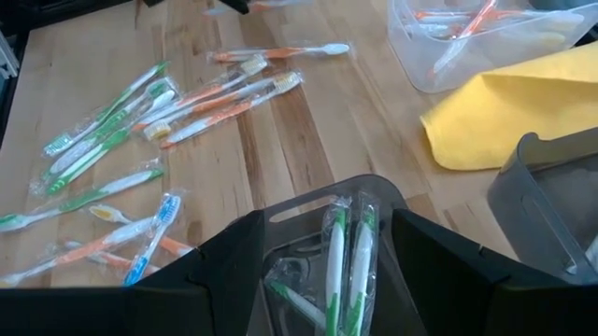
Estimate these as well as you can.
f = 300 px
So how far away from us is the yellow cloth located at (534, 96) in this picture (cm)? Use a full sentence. The depth of the yellow cloth located at (534, 96) is 30.6 cm.
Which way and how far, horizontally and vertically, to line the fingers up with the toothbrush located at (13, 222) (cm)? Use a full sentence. Lining up the fingers on the toothbrush located at (13, 222) means moving them 33.1 cm to the left and 11.6 cm down.
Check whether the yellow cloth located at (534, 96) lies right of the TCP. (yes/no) yes
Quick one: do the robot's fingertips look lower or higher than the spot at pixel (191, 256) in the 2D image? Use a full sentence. In the 2D image, the robot's fingertips appear higher than the spot at pixel (191, 256).
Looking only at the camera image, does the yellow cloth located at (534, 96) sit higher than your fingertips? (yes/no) Yes.
